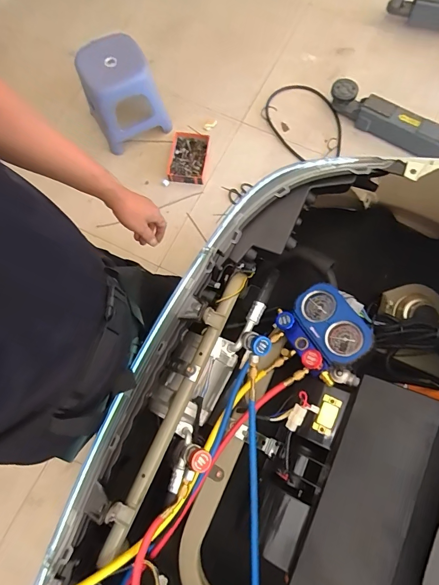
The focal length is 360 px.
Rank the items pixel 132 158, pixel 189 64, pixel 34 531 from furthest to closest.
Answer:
1. pixel 189 64
2. pixel 132 158
3. pixel 34 531

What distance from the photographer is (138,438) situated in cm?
75.9

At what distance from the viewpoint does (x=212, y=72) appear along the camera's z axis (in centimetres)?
180.5

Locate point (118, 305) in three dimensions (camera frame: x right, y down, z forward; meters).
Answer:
(-0.120, 0.015, 0.433)

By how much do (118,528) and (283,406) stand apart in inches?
12.47

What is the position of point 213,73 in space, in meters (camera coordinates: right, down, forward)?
(-0.032, -1.084, 1.802)

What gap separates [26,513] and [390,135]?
2.13 meters

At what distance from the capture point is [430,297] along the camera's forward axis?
0.74 m

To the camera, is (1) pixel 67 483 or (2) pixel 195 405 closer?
(2) pixel 195 405

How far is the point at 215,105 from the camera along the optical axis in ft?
5.67

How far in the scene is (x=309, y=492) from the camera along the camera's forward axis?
0.62 m

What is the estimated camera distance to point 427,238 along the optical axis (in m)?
0.91

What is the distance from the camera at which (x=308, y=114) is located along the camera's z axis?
1.70 metres

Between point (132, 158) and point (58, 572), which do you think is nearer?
point (58, 572)

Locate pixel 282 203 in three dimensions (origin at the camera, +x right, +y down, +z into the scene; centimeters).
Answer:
(11.9, -16.6, 68.0)

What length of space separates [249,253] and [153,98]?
4.072ft

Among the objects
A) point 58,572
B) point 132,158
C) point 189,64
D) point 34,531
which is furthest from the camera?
point 189,64

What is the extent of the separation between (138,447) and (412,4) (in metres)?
2.26

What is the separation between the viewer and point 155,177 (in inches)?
63.47

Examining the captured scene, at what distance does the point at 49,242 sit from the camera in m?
0.32

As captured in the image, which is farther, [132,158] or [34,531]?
[132,158]

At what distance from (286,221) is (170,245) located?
0.93 m

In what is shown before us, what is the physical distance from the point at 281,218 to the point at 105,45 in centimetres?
120.4
